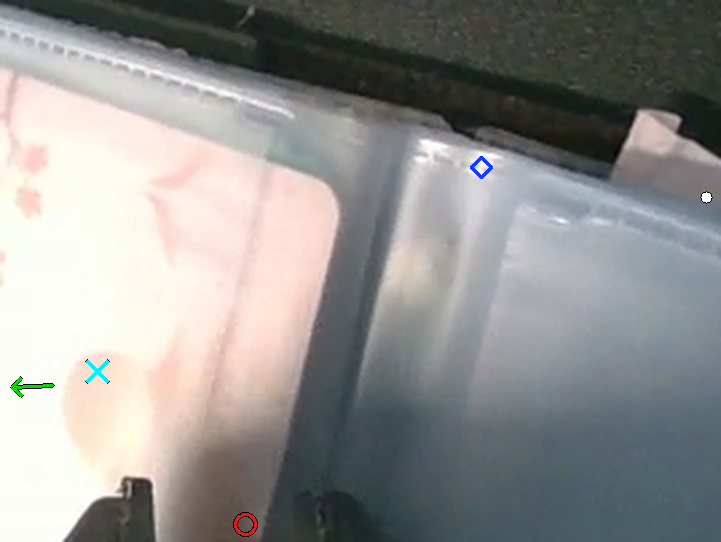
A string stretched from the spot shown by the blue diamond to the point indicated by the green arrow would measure 0.055 meters.
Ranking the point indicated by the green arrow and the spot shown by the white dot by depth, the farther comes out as the point indicated by the green arrow.
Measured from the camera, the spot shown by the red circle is 0.096 meters away.
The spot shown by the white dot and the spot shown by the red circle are 0.048 meters apart.
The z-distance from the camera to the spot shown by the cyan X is 0.101 meters.
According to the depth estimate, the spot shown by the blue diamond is 0.083 meters from the camera.
